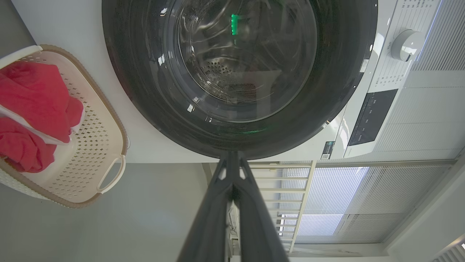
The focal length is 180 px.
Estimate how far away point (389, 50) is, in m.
0.352
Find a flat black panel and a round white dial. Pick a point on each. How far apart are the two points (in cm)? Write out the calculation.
Flat black panel: at (372, 116), depth ≈ 44.3 cm
Round white dial: at (406, 44), depth ≈ 32.9 cm
Difference across the image ≈ 13.0 cm
Depth difference = 44.3 - 32.9 = 11.4 cm
Total distance = √(difference across the image² + depth difference²) = √(13.0² + 11.4²) = 17.3 cm
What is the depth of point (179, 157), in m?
0.513
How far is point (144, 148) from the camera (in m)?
0.512
